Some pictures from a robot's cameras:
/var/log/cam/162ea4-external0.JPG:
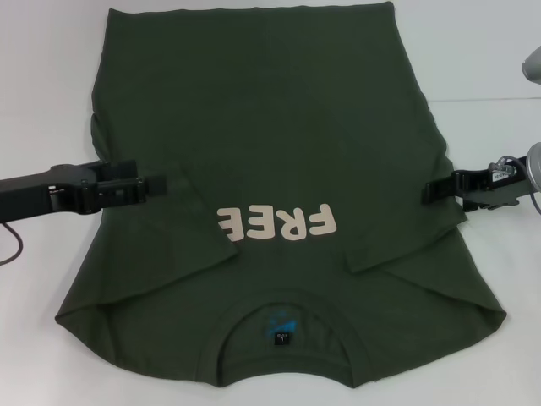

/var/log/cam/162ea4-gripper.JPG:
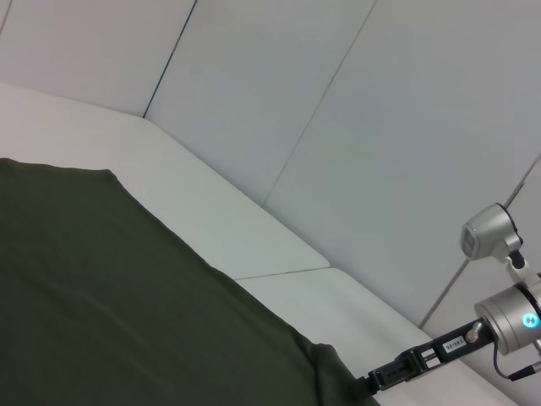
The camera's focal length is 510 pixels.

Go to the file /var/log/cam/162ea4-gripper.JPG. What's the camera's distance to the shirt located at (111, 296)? approximately 50.2 cm
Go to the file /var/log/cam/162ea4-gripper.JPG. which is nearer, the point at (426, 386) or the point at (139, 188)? the point at (426, 386)
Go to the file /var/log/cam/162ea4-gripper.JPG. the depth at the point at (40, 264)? approximately 49.1 cm
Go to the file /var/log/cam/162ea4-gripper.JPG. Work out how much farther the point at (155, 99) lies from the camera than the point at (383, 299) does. approximately 27.1 cm
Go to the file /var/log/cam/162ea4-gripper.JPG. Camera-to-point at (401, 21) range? approximately 90.6 cm
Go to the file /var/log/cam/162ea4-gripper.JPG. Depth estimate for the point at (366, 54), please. approximately 93.7 cm
